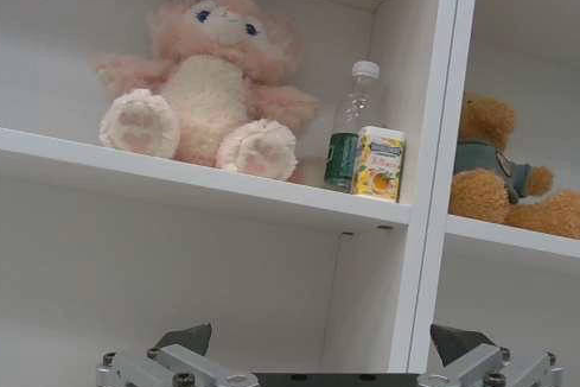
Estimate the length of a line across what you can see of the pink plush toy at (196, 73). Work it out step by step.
True size ≈ 23.0 cm
Edges: (109, 57), (311, 96)
Apparent size = √((311 - 109)² + (96 - 57)²) = 206 px
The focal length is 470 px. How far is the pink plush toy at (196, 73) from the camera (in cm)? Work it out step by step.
Distance from the camera = focal length × true size / apparent size = 470 × 23.0 / 206 = 52.5 cm
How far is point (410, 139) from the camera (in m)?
0.47
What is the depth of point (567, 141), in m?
0.76
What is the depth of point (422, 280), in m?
0.44
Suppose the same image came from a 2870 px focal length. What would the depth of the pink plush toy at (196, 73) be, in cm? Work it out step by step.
Distance from the camera = focal length × true size / apparent size = 2870 × 23.0 / 206 = 320.4 cm
